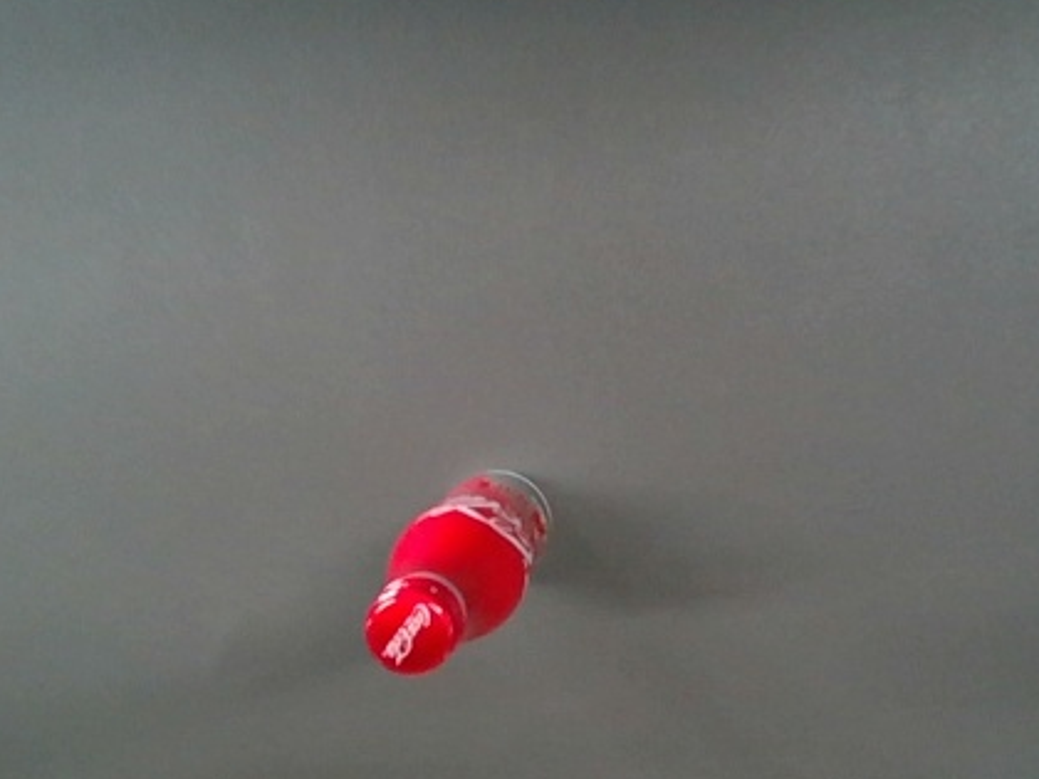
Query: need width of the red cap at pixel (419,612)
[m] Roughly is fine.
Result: 0.03 m
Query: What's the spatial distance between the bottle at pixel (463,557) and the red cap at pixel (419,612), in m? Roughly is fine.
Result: 0.04 m
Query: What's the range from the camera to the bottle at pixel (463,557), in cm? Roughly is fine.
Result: 34 cm
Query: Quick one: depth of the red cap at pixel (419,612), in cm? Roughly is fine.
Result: 30 cm
